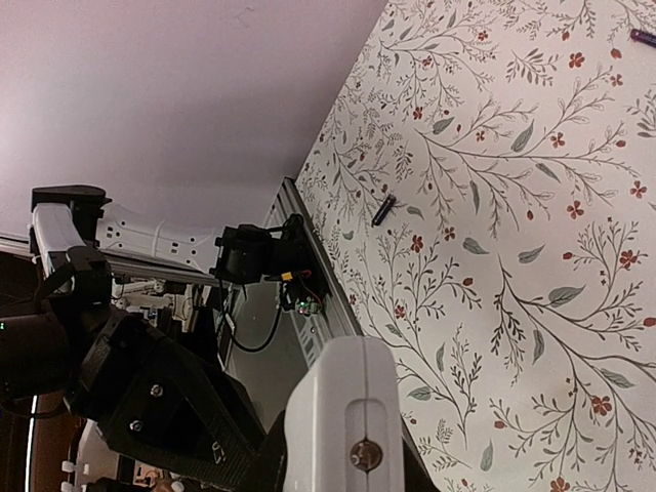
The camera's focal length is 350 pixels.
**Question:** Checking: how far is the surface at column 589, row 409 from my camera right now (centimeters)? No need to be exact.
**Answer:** The surface at column 589, row 409 sits about 18 centimeters away.

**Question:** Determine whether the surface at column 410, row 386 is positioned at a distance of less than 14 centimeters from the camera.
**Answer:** no

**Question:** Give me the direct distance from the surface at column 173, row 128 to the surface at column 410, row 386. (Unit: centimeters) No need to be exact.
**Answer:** That's roughly 58 centimeters.

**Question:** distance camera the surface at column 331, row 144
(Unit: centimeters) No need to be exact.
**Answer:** Its depth is about 58 centimeters.

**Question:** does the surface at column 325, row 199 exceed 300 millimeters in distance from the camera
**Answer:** yes

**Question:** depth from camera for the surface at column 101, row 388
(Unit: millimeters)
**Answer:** About 140 millimeters.

